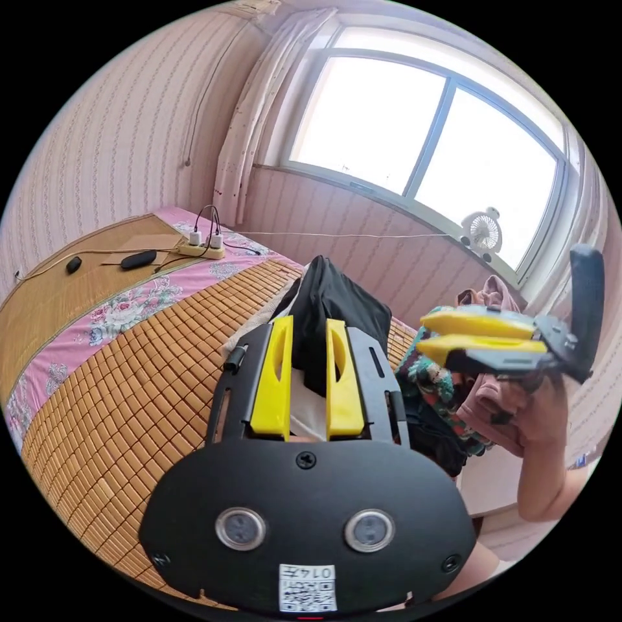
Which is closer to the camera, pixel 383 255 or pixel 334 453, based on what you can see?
pixel 334 453

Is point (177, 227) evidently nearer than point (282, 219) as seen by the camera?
Yes

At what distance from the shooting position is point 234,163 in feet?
3.287

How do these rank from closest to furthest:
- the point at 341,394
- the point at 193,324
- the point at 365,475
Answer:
the point at 365,475, the point at 341,394, the point at 193,324

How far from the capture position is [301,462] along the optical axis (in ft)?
0.157

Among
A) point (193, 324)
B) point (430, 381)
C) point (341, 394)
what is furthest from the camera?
point (193, 324)

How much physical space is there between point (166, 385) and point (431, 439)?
538mm

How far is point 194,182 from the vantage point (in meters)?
1.073

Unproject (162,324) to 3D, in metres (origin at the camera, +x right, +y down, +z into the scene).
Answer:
(-0.370, 0.018, 0.355)

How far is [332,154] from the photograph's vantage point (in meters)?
1.016

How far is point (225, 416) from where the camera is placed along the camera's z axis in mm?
62

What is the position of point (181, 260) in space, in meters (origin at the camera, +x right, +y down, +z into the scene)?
(-0.494, -0.212, 0.555)

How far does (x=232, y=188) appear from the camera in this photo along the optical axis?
3.644 ft

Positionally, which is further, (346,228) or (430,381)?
(346,228)

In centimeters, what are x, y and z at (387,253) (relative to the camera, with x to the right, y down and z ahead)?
(46.3, -39.7, 105.0)

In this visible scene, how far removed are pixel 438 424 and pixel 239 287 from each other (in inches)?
24.49

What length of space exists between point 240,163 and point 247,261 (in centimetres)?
104.0

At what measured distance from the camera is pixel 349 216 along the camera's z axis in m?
1.054

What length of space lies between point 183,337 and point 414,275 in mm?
1185

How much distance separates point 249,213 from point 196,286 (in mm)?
1163

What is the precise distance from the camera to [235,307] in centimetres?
47.1

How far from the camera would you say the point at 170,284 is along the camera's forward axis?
45.9 cm

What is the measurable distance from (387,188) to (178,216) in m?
1.345
